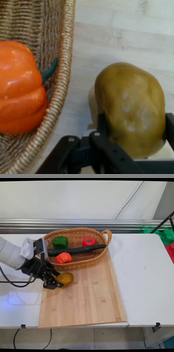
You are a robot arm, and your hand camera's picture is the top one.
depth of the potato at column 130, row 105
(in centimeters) Approx. 15.9 cm.
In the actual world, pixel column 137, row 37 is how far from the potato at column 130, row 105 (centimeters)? Approx. 14.8 cm.
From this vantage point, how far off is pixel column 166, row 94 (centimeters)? Approx. 25.5 cm.
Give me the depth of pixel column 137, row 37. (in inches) Approx. 11.0 in.
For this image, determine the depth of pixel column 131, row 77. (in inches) Approx. 6.7 in.
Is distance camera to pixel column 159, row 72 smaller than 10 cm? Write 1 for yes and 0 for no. 0
